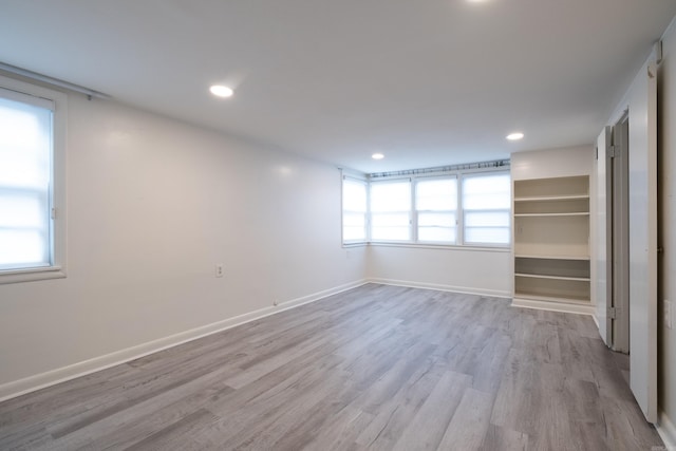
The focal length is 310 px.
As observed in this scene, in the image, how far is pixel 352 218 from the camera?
6.21 meters

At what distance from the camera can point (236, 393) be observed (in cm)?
229

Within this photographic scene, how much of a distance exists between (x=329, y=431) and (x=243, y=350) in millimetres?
1483

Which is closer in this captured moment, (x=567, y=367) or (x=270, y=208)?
(x=567, y=367)

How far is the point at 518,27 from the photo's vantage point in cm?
175

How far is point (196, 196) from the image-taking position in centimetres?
341

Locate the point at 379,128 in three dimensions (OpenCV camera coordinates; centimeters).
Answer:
(47, -109, 352)

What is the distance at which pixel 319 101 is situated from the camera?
2791mm

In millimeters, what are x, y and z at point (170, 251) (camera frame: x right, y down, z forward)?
(-1700, 268, 3178)

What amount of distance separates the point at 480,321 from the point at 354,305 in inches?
68.2

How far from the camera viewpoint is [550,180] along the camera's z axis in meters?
4.82

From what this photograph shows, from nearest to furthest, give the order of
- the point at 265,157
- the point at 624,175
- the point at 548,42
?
1. the point at 548,42
2. the point at 624,175
3. the point at 265,157

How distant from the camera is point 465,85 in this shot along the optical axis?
8.03 ft

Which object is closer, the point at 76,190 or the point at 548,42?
the point at 548,42

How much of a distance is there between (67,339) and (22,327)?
0.30 meters

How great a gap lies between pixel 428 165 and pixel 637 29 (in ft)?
12.7

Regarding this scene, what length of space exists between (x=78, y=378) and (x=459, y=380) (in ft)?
9.93

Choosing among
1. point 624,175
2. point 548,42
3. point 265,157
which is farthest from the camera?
point 265,157

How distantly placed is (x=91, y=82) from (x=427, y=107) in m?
2.77

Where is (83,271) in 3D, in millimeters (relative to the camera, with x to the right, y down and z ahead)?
(-2102, 385, 2590)

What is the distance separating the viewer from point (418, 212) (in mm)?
6113

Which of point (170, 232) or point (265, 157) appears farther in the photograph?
point (265, 157)

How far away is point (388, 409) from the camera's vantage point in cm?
209
